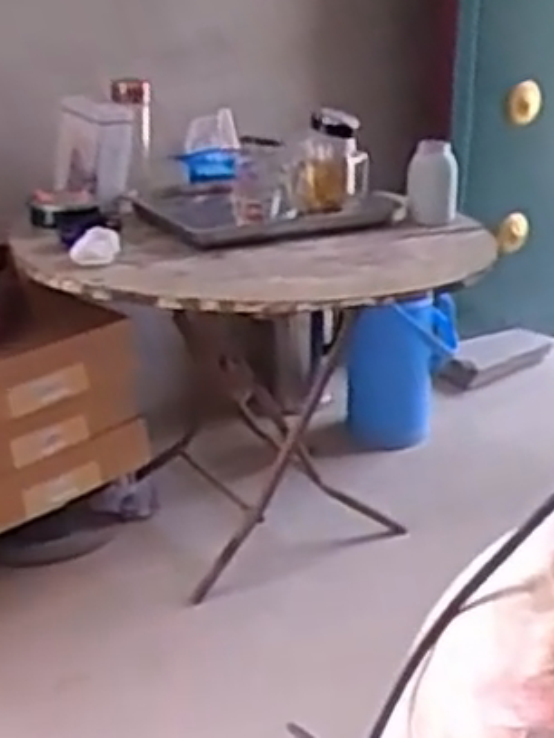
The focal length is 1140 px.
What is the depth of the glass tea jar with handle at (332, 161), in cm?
181.6
